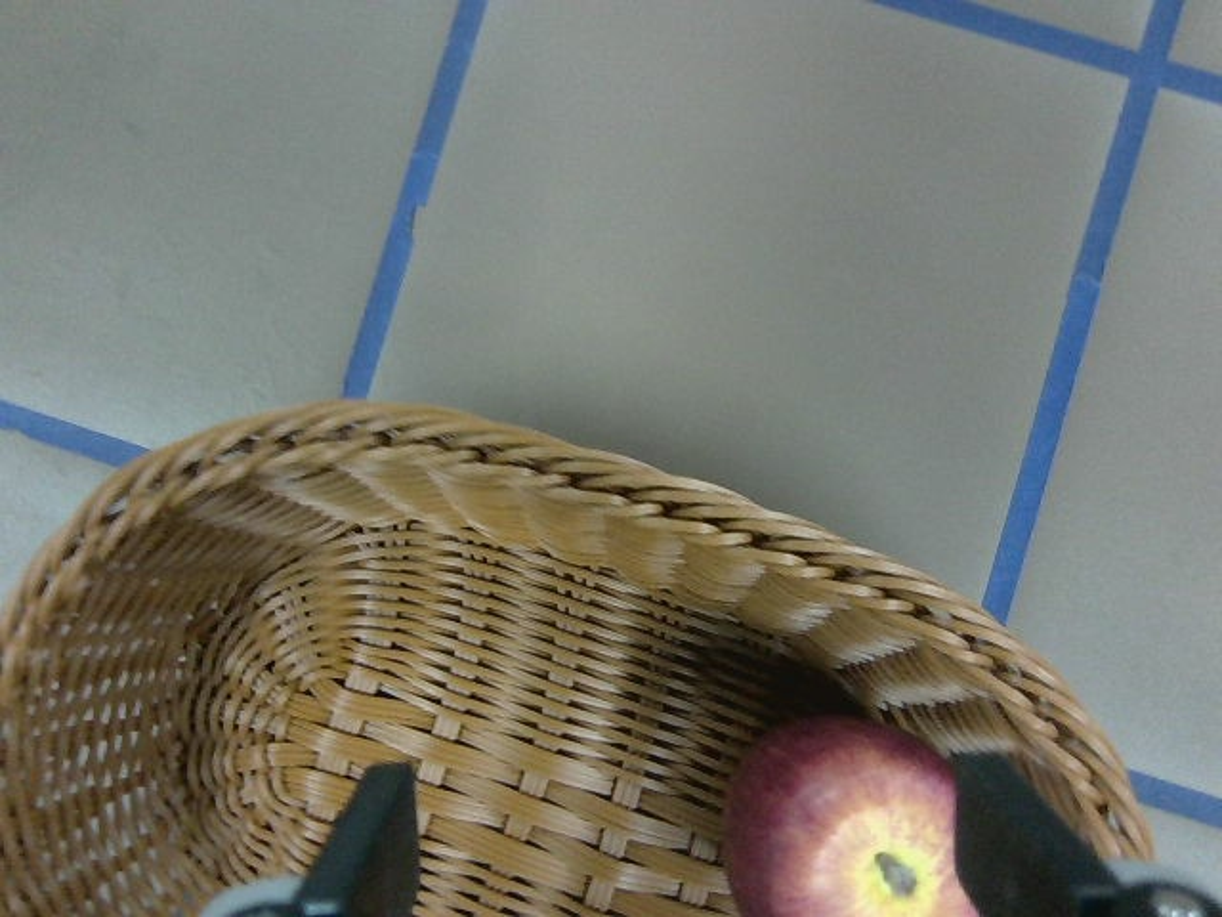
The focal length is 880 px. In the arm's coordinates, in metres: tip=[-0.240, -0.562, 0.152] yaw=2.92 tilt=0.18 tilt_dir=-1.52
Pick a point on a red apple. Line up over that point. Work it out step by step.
Red apple: at (842, 801)
Going straight down, the gripper lands at: (673, 667)
Gap right in the picture ≈ 0.047 m
Gap up in the picture ≈ -0.030 m
Picture right, in the arm's axes = (cos(yaw), sin(yaw)) = (cos(2.92), sin(2.92)) = (-0.976, 0.220)
Picture up, in the arm's axes = (-sin(yaw), cos(yaw)) = (-0.220, -0.976)
Move = gap right · picture right + gap up · picture up = 0.047 · (-0.976, 0.220) + (-0.030) · (-0.220, -0.976) = (-0.039, 0.040) m
Goal = tip + move = (-0.240, -0.562) + (-0.039, 0.040) = (-0.279, -0.522) m
Distance to move = √((-0.039)² + 0.040²) = 0.056 m
Lined up before moving (within 0.02 m)? 0.056 ≥ 0.02, so no
